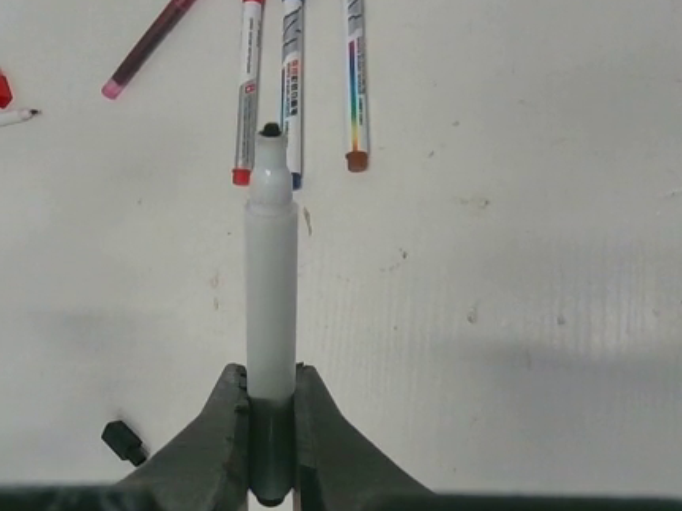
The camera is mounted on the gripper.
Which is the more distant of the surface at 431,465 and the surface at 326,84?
The surface at 326,84 is the farther one.
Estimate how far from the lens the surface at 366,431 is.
Somewhere near 0.291 meters.
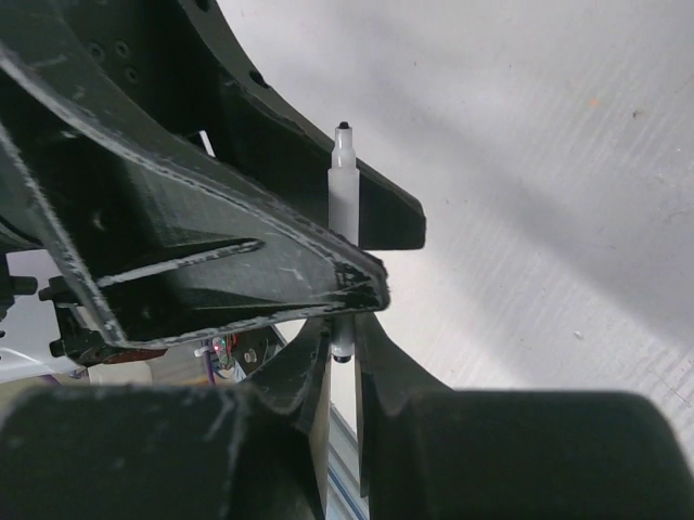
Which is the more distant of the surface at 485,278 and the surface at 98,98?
The surface at 485,278 is the farther one.
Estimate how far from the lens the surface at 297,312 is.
Somewhere near 0.117 meters.
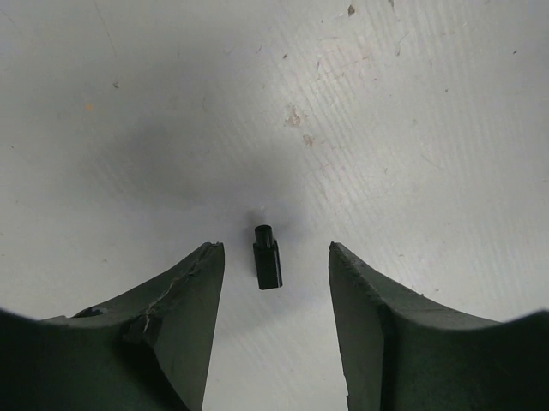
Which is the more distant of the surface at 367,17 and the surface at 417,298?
The surface at 367,17 is the farther one.
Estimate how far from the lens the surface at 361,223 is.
Somewhere near 0.184 meters.
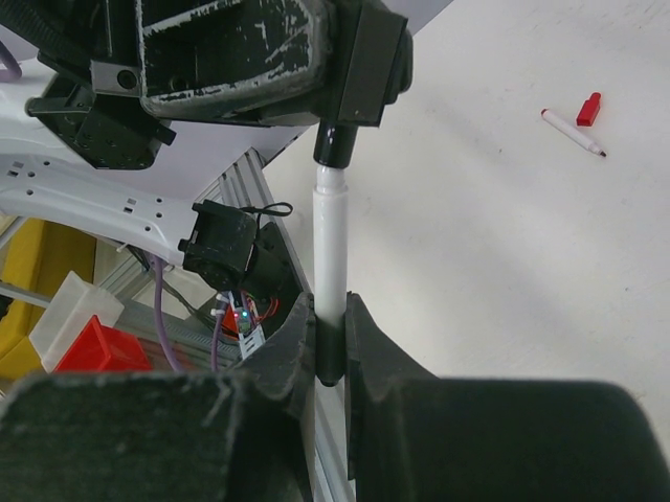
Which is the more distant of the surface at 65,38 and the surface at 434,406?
The surface at 65,38 is the farther one.
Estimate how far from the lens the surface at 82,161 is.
Somewhere near 0.295 meters.
